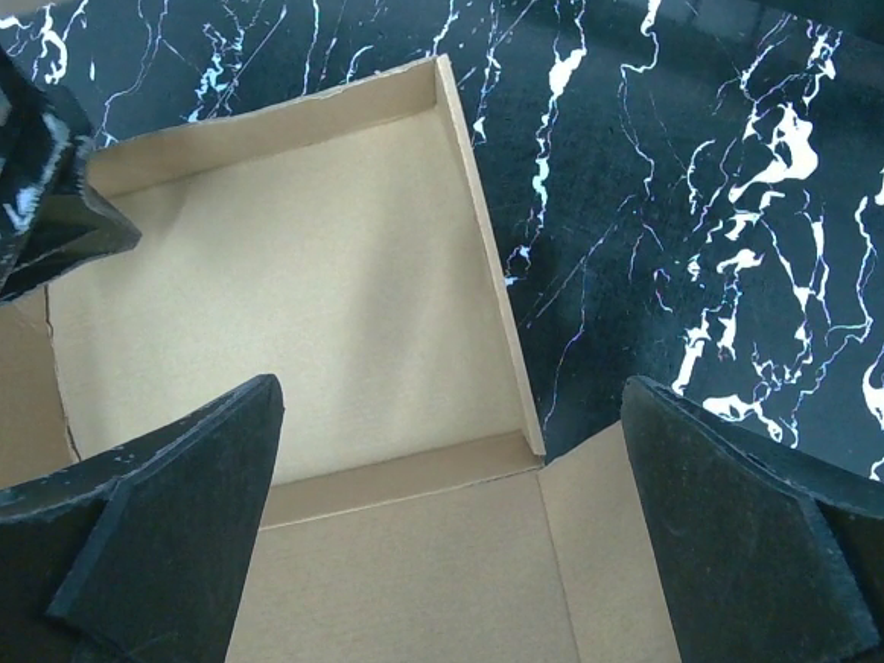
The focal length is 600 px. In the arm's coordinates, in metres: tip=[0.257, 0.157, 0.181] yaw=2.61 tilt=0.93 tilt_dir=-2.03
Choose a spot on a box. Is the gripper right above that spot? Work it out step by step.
Box: pixel (317, 251)
Going straight down, the gripper lands at: (484, 364)
Offset right in the image ≈ -0.090 m
Offset up in the image ≈ 0.061 m
Image right, in the arm's axes = (cos(yaw), sin(yaw)) = (cos(2.61), sin(2.61)) = (-0.862, 0.507)
Image up, in the arm's axes = (-sin(yaw), cos(yaw)) = (-0.507, -0.862)
Move = offset right · image right + offset up · image up = -0.090 · (-0.862, 0.507) + 0.061 · (-0.507, -0.862) = (0.047, -0.098) m
Goal = tip + move = (0.257, 0.157) + (0.047, -0.098) = (0.304, 0.059) m
Length of the move = √(0.047² + (-0.098)²) = 0.109 m
Lined up (within 0.02 m)? 0.109 ≥ 0.02, so no
